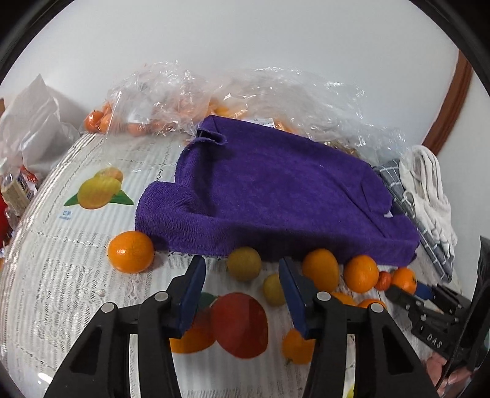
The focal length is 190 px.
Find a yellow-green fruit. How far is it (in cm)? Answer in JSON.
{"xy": [244, 263], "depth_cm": 13.4}
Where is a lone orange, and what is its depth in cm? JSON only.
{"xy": [131, 251], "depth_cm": 11.2}
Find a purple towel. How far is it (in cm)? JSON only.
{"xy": [276, 190], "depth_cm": 22.5}
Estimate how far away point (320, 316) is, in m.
0.067
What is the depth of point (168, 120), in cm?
22.8
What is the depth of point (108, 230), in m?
0.138
